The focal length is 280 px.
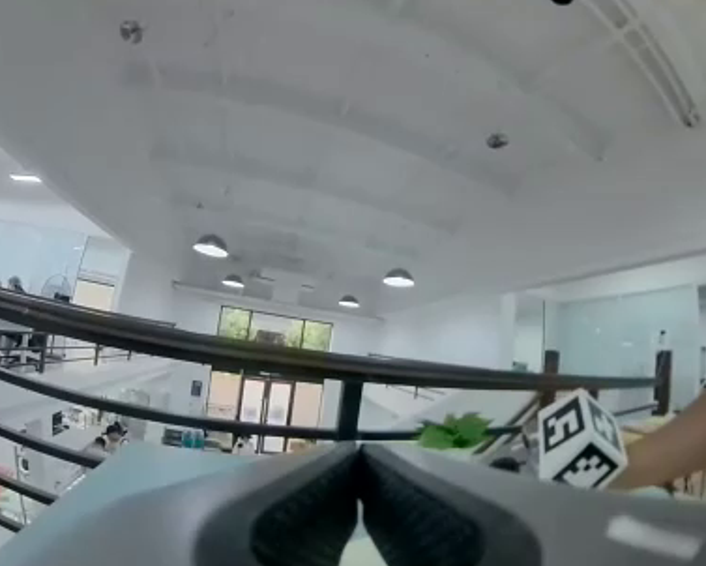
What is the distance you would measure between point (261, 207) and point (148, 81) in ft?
10.026

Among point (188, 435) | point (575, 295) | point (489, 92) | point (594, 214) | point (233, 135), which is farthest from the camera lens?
point (188, 435)

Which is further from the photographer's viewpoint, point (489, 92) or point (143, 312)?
point (143, 312)

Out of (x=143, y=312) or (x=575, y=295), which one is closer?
(x=575, y=295)

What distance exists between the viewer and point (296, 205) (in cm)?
531.8

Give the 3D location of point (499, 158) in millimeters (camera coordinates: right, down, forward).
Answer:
(2015, -1755, 3533)

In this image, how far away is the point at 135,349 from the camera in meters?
0.616

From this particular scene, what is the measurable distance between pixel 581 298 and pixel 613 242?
2365 mm

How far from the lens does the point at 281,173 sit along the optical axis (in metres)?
4.564

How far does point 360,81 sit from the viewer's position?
2749 mm

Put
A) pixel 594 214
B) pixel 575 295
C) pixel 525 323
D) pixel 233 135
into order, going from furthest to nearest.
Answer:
pixel 525 323 > pixel 575 295 > pixel 233 135 > pixel 594 214

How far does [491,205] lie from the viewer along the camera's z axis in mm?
4600

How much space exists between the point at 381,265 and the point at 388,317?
141.1 cm

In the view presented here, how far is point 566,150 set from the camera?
9.815 ft

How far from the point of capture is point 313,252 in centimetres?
678.3

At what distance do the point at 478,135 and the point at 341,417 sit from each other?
370.3 cm

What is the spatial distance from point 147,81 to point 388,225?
464.0 cm

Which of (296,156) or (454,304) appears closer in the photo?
(296,156)

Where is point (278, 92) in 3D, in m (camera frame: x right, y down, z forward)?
(-0.883, -2.276, 2.994)

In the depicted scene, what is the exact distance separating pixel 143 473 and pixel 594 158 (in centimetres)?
452.2

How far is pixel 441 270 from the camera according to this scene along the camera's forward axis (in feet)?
19.035

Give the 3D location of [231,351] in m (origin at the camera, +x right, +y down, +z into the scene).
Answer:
(-0.312, 0.173, 0.676)

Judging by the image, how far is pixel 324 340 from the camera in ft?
22.289
